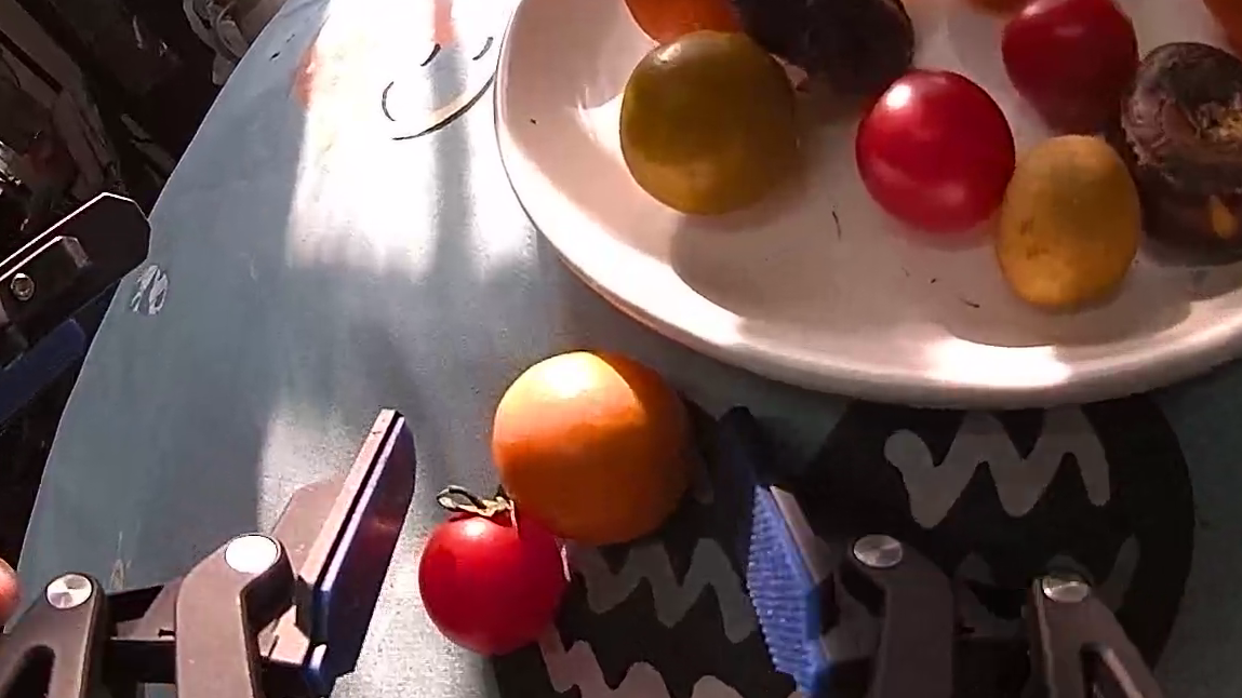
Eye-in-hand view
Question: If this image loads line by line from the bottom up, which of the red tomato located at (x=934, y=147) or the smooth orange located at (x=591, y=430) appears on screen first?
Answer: the smooth orange

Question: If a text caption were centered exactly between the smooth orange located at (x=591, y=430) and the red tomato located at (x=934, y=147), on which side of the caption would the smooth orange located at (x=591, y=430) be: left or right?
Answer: left

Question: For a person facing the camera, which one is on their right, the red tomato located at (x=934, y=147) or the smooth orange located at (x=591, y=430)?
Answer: the smooth orange

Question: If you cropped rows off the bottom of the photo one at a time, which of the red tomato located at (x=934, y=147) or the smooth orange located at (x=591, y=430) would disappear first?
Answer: the smooth orange

